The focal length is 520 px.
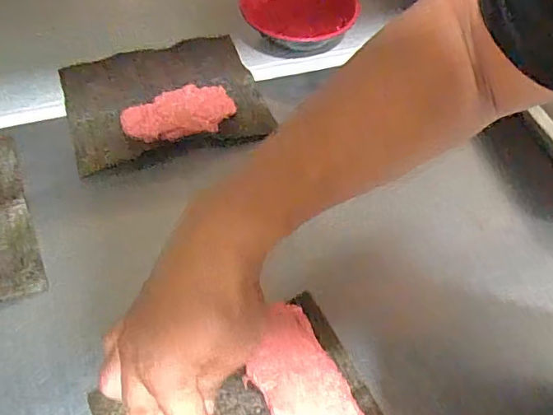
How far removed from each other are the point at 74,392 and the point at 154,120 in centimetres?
25.5

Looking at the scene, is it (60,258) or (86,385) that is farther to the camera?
(60,258)

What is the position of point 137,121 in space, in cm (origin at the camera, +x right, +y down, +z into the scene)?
(-13.8, -8.5, 51.2)

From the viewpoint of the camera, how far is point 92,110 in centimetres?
53.9

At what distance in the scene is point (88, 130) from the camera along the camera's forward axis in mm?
524

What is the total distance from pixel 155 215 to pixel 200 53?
23.3 centimetres

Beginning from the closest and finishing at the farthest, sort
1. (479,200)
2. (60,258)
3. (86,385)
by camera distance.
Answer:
(86,385), (60,258), (479,200)

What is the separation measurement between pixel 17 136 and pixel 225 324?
0.34 metres

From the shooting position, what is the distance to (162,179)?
0.49 metres

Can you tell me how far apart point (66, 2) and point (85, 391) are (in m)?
0.67

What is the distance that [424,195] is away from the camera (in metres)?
0.50

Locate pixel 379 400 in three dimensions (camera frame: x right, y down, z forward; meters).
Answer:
(0.076, 0.142, 0.381)

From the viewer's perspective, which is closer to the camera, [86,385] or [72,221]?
[86,385]

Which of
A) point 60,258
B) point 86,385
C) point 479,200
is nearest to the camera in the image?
point 86,385

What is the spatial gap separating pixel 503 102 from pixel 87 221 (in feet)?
1.14

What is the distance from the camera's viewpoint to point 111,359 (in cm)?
34.3

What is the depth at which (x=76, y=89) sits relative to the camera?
1.850ft

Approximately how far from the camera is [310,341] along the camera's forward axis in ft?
1.29

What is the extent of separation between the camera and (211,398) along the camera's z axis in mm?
337

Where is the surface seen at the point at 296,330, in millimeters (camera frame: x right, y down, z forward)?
(15, 94, 395)

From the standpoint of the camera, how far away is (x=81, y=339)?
15.80 inches

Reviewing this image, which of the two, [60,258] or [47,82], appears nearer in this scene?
[60,258]

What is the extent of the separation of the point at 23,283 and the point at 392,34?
345 mm
